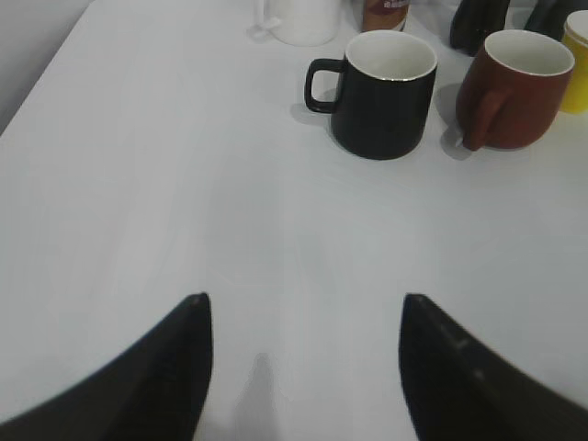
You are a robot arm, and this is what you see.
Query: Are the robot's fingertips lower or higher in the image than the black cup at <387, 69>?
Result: lower
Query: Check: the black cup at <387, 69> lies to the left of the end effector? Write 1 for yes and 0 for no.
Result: 0
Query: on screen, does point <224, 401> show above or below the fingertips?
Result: below
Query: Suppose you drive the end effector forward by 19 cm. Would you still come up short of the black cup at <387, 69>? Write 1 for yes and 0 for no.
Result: 1
